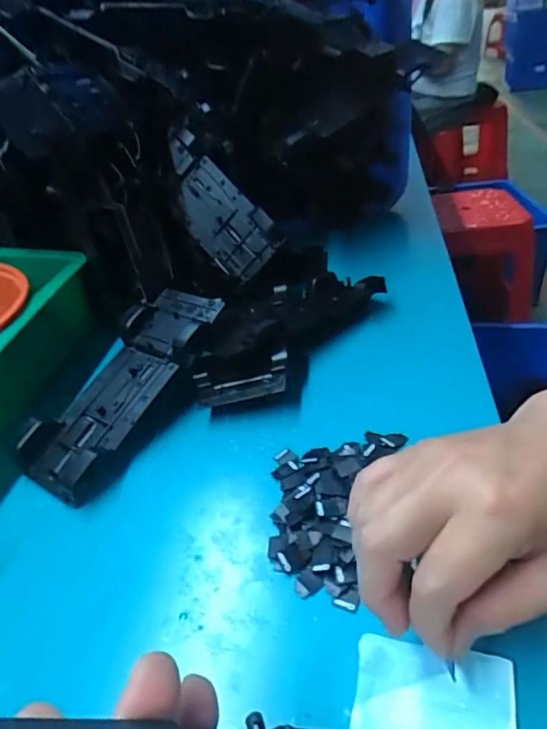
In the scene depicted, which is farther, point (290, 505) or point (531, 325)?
point (531, 325)

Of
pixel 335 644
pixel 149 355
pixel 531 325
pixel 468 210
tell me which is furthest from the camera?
pixel 468 210

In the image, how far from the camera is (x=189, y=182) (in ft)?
1.752

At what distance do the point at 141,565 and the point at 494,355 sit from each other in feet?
3.429

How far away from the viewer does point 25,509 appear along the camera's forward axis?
36.8 cm

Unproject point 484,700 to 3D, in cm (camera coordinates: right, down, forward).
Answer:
(9.4, 15.0, 22.9)

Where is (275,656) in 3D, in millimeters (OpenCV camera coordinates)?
(1, 149, 263)

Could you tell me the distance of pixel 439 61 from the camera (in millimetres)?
1883

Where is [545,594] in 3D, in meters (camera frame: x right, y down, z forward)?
(0.109, 0.092, 0.205)

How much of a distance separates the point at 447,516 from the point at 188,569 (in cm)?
17.2

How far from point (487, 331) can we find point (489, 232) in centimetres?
28.5

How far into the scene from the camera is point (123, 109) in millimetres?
482

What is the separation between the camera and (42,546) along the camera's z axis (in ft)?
1.118

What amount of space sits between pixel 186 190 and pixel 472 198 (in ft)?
3.571

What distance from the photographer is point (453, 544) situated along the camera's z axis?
19.6 centimetres

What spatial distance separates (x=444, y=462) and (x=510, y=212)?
1.320 m

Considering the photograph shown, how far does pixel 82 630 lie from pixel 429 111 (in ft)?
7.060

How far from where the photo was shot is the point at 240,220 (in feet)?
1.701

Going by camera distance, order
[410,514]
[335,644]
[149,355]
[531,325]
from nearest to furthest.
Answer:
1. [410,514]
2. [335,644]
3. [149,355]
4. [531,325]

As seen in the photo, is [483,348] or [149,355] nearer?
[149,355]

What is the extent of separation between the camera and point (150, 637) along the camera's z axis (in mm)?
280

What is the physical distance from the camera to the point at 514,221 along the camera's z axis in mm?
1316

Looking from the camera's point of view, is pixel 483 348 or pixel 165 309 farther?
pixel 483 348
